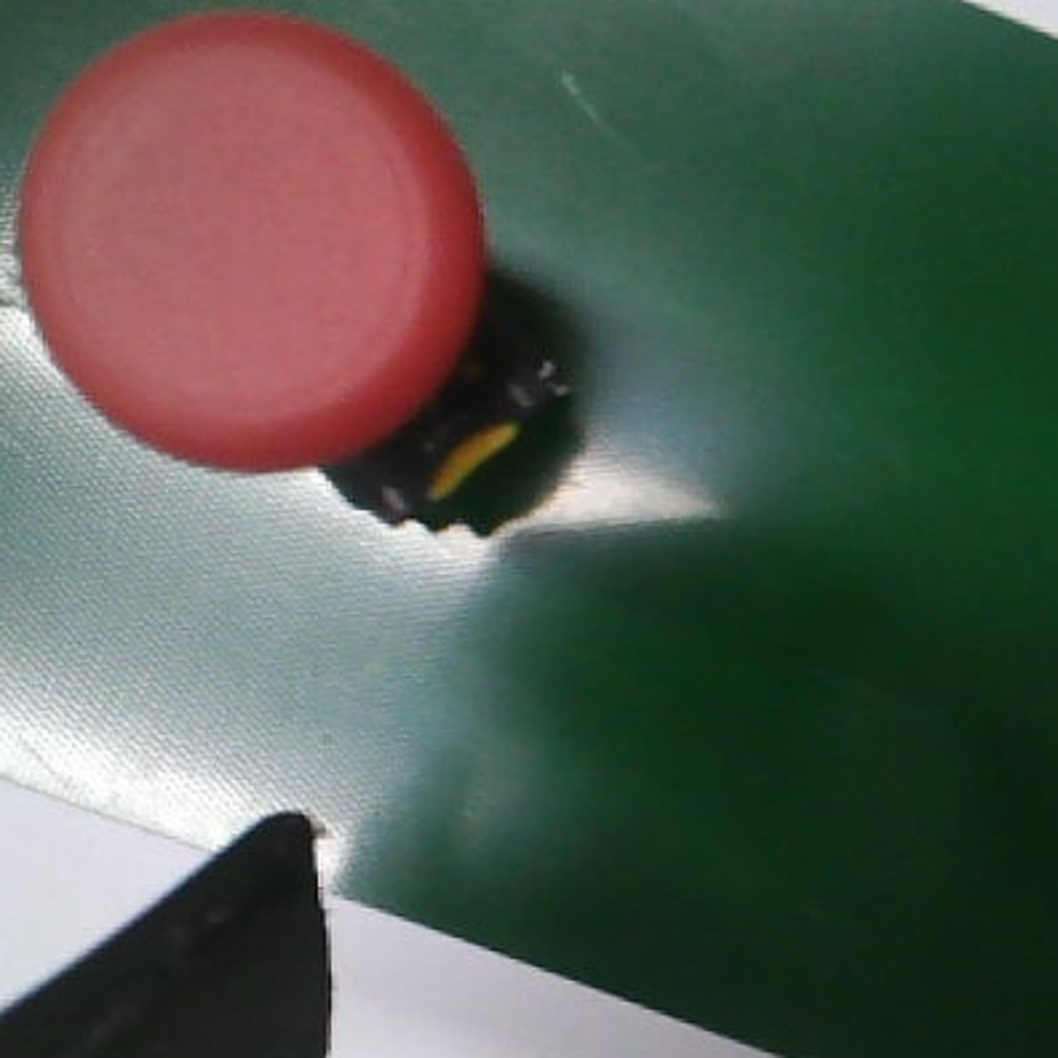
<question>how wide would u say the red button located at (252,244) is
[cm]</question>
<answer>3.4</answer>
